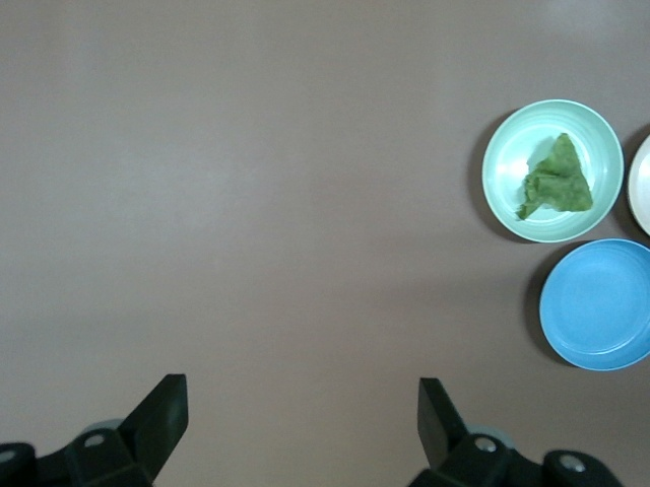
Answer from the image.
- breadth of the mint green plate at (522, 142) (cm): 19.8
